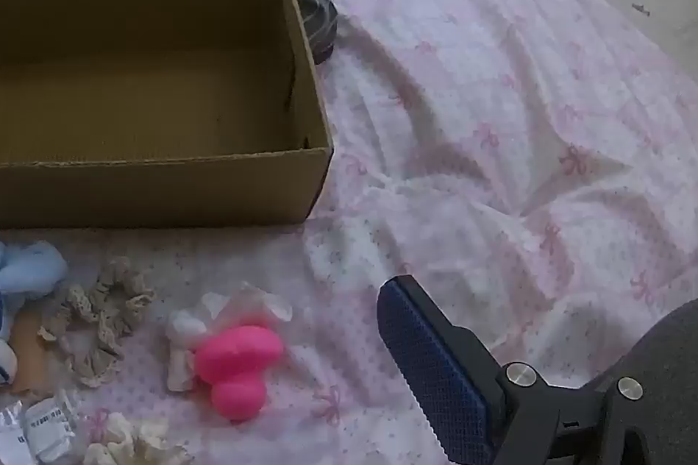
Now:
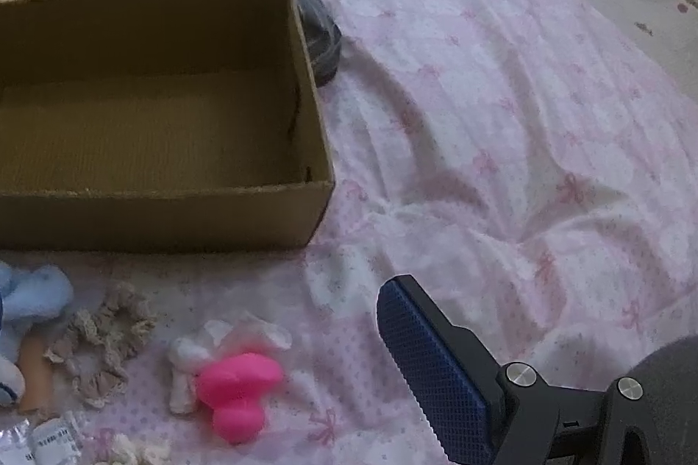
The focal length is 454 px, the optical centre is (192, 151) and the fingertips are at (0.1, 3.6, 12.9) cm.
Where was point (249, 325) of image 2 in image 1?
[248, 295]
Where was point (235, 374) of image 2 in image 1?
[235, 348]
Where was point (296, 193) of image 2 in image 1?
[294, 160]
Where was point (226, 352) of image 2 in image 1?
[225, 325]
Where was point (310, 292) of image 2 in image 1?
[311, 264]
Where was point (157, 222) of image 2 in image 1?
[151, 193]
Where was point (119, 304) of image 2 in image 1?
[114, 279]
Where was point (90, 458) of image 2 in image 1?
[85, 439]
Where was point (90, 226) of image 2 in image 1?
[83, 199]
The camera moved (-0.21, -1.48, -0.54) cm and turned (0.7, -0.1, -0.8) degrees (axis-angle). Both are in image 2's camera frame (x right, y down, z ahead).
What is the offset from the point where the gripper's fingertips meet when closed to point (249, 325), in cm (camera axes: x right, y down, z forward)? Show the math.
Same point in image 1: (248, 295)
Lens distortion: too large to triangulate
Depth by eye ≈ 22.5 cm
Right of the camera ≈ 3.0 cm
Down from the camera ≈ 9.1 cm
Offset = (right, down, depth) - fingertips = (3.0, 9.1, 22.5) - (0.1, 3.6, 12.9) = (2.9, 5.5, 9.6) cm
Between the fingers? no
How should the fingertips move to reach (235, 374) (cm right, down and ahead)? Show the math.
Same point in image 1: (235, 348)
Lens distortion: too large to triangulate
Depth by eye ≈ 20.8 cm
Right of the camera ≈ 2.2 cm
Down from the camera ≈ 11.2 cm
Offset = (right, down, depth) - fingertips = (2.2, 11.2, 20.8) - (0.1, 3.6, 12.9) = (2.1, 7.6, 7.9) cm
Between the fingers? no
